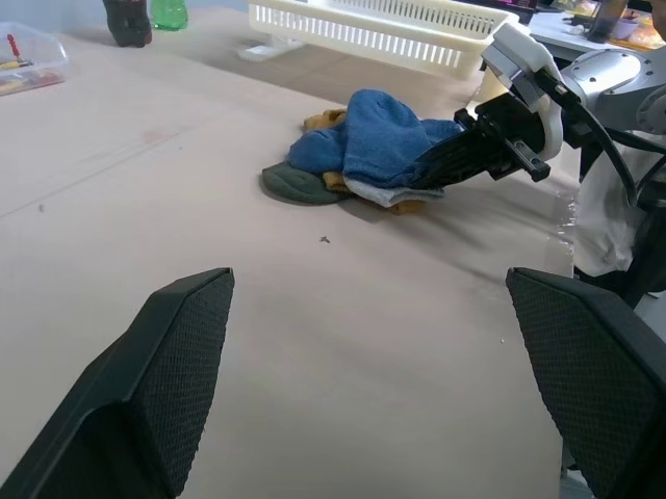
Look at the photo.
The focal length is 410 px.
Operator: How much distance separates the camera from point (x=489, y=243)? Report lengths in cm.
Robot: 32 centimeters
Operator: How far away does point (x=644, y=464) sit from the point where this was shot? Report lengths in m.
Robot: 0.06 meters
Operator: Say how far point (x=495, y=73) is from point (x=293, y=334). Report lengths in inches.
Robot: 8 inches
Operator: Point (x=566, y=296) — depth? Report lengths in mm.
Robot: 74 millimeters
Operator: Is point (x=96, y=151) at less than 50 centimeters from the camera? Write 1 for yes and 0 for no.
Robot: 1
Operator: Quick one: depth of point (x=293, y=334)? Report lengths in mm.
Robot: 230 millimeters
